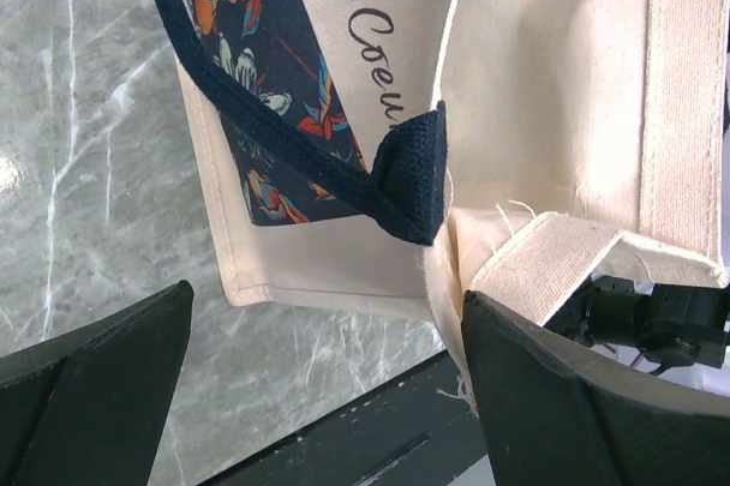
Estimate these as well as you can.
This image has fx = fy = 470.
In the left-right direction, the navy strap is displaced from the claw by 0.9 in right.
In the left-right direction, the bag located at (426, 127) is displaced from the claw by 1.1 in right.
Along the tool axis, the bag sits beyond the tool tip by 0.8 in.
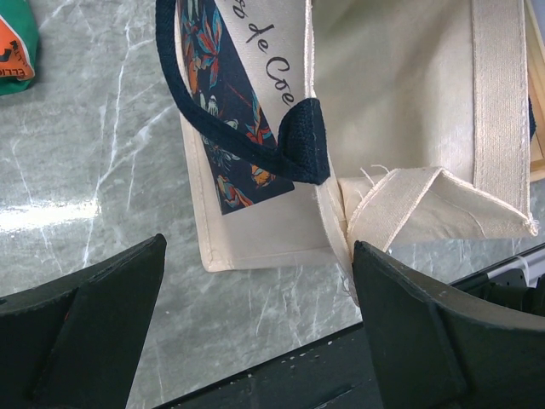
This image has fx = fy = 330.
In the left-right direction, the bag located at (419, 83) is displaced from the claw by 4.6 in right.
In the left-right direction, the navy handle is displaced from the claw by 0.7 in right.
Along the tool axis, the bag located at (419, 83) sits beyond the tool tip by 6.1 in.
